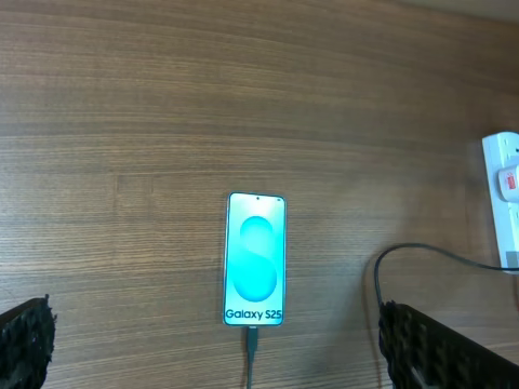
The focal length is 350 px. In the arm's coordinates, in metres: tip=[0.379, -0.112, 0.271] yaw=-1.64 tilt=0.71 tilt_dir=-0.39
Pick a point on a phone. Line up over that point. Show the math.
Phone: at (255, 231)
Where the gripper would land: (151, 282)
Error right in the picture ≈ 0.113 m
Error up in the picture ≈ 0.057 m
Picture right, in the arm's axes = (cos(yaw), sin(yaw)) = (cos(-1.64), sin(-1.64)) = (-0.069, -0.998)
Picture up, in the arm's axes = (-sin(yaw), cos(yaw)) = (0.998, -0.069)
Move = error right × picture right + error up × picture up = 0.113 × (-0.069, -0.998) + 0.057 × (0.998, -0.069) = (0.049, -0.117) m
New position = tip + move = (0.379, -0.112) + (0.049, -0.117) = (0.428, -0.229) m
Length of the move = √(0.049² + (-0.117)²) = 0.127 m
Lined up to begin with (within 0.02 m)? 0.127 ≥ 0.02, so no
